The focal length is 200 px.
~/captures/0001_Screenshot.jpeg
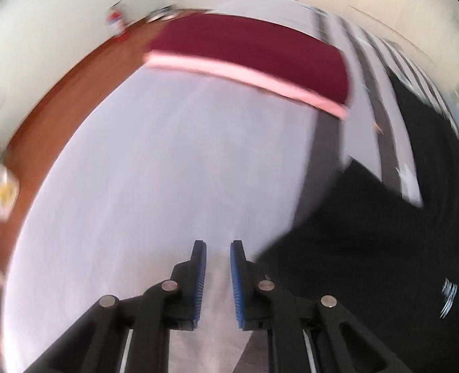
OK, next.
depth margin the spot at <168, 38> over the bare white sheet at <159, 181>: 0.061 m
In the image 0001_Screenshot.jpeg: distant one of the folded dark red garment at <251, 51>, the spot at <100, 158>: the folded dark red garment at <251, 51>
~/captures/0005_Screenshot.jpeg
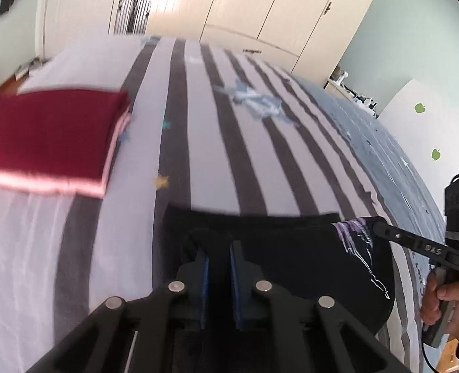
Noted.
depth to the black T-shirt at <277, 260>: 0.177 m
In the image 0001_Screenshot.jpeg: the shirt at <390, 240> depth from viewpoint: 0.177 m
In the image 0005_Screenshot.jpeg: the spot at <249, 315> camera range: 0.063 m
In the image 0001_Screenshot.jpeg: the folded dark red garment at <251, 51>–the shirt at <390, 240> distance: 0.297 m
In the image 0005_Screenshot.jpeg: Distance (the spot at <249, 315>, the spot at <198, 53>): 0.675 m
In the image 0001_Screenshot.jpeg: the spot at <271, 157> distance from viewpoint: 0.223 m
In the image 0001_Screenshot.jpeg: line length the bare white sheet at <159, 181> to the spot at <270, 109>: 0.166 m
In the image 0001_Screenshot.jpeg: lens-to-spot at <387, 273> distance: 0.162 m
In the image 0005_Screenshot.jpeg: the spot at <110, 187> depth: 0.182 m
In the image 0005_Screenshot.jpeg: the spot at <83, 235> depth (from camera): 0.145 m
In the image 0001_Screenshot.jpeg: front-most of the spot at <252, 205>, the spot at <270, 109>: the spot at <252, 205>
